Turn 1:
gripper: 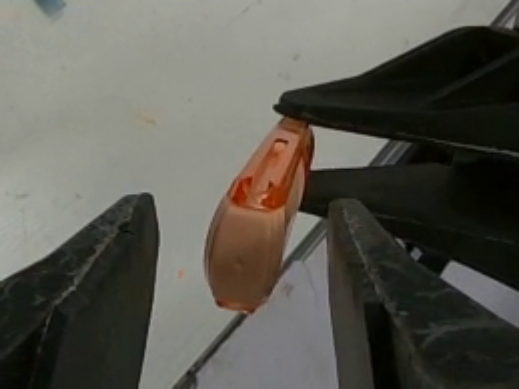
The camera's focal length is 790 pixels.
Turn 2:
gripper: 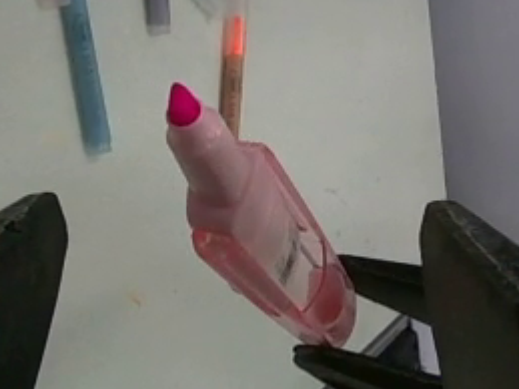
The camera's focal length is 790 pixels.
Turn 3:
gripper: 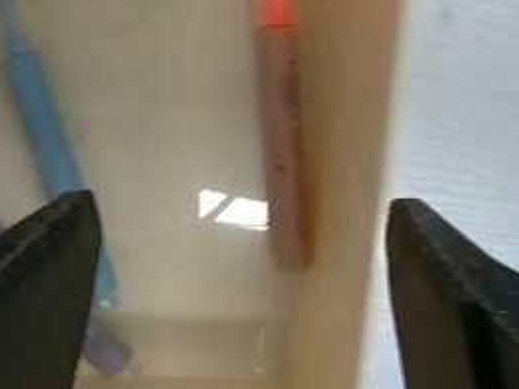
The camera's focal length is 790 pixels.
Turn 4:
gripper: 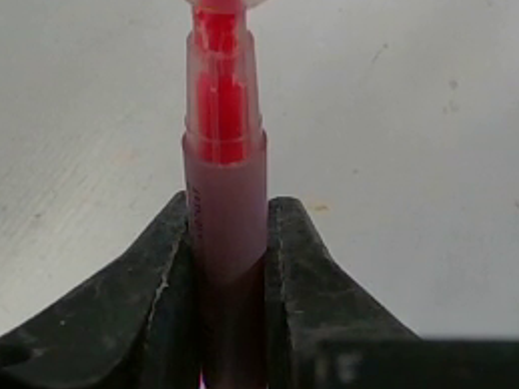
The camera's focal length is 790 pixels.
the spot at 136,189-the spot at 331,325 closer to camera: spot at 331,325
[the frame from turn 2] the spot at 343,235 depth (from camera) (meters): 0.630
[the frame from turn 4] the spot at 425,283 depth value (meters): 0.418
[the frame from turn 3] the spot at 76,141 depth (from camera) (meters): 0.236
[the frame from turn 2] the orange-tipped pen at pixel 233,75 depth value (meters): 0.490
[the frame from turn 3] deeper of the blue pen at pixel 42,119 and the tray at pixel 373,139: blue pen
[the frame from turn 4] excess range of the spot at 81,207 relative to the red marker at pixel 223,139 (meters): 0.276
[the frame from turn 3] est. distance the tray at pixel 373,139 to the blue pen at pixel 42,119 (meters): 0.101
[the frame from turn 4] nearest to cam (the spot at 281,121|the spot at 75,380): spot at 75,380
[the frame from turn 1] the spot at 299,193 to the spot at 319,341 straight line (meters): 0.413
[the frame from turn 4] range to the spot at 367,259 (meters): 0.413
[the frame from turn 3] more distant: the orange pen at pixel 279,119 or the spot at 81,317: orange pen at pixel 279,119
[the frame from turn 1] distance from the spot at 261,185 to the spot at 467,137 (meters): 0.079
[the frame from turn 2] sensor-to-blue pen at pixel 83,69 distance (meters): 0.385
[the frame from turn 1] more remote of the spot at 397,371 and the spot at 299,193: spot at 299,193
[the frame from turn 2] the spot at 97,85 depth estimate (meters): 0.392
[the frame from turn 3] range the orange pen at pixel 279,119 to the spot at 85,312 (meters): 0.105
